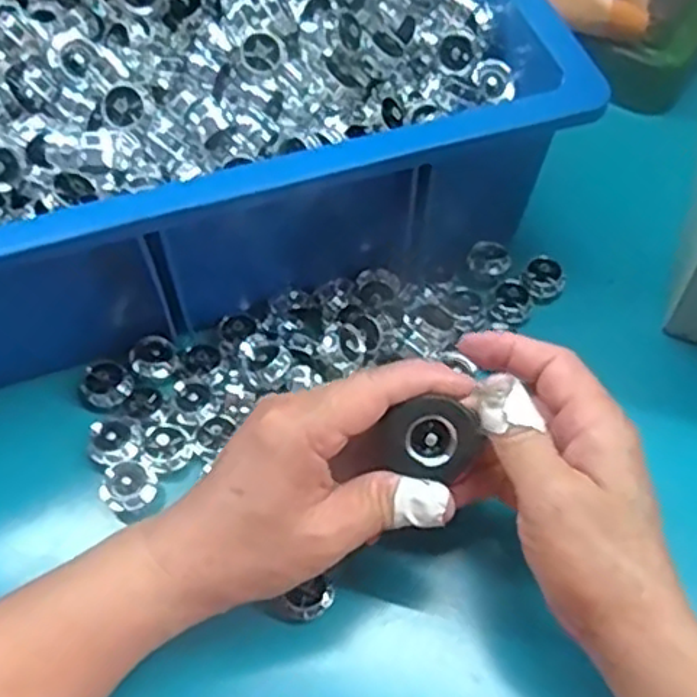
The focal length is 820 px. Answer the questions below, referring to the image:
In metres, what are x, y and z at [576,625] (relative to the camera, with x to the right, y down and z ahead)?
(0.086, 0.105, 0.299)

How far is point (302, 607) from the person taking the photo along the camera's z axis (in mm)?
356

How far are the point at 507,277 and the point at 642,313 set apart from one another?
8.1cm

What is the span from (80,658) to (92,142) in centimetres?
22.0

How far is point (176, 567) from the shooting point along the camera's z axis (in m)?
0.311

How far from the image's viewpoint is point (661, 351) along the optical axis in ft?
1.504

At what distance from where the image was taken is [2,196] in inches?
15.25

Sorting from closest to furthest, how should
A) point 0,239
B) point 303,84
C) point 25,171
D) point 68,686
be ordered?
point 68,686 → point 0,239 → point 25,171 → point 303,84

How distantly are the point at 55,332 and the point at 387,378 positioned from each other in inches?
8.18

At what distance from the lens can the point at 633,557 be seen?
29.0cm

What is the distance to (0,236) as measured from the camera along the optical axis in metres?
0.352

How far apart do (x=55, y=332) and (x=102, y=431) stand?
6.9 cm

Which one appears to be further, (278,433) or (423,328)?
(423,328)

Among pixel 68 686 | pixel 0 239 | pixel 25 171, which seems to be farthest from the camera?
pixel 25 171

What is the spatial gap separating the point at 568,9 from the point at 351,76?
0.175m

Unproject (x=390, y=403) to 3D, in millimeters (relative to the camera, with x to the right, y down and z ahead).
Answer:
(17, 22, 322)

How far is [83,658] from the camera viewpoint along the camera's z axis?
0.304 metres

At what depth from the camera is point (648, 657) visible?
0.284 metres

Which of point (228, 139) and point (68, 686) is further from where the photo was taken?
point (228, 139)

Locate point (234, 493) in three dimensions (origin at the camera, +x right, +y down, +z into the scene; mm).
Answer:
(-44, 56, 312)

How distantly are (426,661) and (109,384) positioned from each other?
0.209m

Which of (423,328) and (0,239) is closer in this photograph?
(0,239)

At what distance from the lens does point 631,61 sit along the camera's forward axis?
21.24 inches
